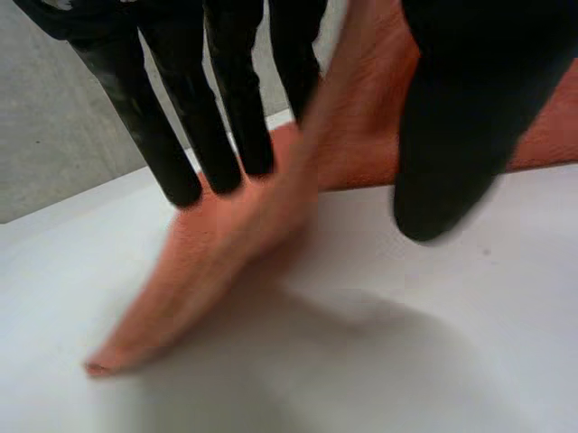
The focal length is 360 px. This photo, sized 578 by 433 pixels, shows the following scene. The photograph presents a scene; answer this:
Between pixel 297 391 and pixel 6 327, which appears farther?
pixel 6 327

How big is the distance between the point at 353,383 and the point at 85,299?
16.9 cm

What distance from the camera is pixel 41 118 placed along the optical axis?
19.68 inches

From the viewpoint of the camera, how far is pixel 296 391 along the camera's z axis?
0.118 m

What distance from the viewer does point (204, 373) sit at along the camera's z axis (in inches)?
5.29

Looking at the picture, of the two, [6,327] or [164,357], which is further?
[6,327]

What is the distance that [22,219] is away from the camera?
479 millimetres

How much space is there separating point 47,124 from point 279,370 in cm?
54.6

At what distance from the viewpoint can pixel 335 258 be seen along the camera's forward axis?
0.181 meters

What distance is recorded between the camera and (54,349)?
17.0 cm

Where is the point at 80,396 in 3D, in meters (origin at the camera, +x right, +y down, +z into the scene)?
(-0.083, 0.070, 0.139)

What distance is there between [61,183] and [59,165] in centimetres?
2.7

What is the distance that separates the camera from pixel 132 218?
12.77 inches

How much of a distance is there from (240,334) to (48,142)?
51.4 centimetres

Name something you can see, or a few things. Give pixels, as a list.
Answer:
- towel (234, 243)

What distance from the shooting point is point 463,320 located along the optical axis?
127 mm

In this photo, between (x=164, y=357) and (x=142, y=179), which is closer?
(x=164, y=357)

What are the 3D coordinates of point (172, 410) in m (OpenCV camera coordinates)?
(-0.040, 0.066, 0.122)
